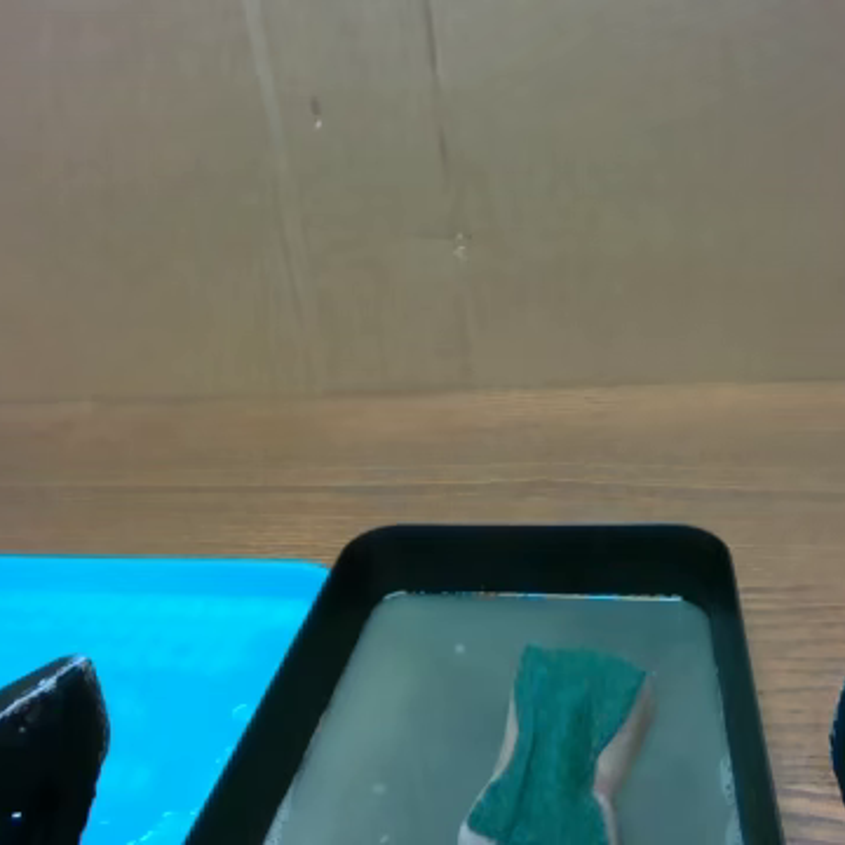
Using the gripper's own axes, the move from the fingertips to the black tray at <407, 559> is 3.2 cm left, 16.2 cm down and 26.2 cm forward.
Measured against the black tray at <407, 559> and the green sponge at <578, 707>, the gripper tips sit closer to the green sponge.
